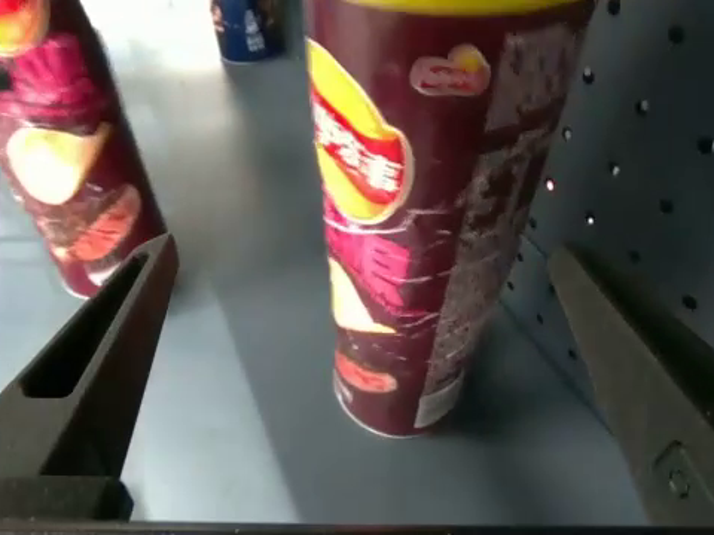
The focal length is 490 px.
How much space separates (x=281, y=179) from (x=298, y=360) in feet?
0.553

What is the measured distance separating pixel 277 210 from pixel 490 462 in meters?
0.229

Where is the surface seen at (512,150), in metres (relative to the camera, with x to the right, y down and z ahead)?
(0.039, -0.029, 0.124)

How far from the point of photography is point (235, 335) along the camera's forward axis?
11.82 inches

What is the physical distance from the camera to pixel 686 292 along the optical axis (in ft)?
0.602

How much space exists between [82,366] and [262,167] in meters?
0.342

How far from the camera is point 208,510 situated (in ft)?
0.766

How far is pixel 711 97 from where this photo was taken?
152mm

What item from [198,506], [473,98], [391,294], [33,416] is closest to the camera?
[33,416]

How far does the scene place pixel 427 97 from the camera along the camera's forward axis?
4.28 inches

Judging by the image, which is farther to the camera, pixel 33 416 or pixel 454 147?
pixel 454 147

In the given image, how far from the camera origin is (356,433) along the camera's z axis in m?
0.261

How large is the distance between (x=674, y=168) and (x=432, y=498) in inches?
6.98

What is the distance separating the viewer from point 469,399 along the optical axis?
27.3cm

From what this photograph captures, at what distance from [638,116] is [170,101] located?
0.432 metres

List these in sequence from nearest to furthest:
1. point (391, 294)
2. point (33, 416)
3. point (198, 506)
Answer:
point (33, 416) → point (391, 294) → point (198, 506)

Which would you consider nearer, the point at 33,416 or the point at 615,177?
the point at 33,416

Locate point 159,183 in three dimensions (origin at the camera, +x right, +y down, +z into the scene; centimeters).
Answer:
(-16.6, -7.1, 40.0)

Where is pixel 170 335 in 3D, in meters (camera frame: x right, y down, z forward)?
(-0.117, 0.042, 0.299)

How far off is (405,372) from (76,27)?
194mm

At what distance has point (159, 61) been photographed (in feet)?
1.744

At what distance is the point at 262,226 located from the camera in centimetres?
36.2

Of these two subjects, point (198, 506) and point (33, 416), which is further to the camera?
point (198, 506)
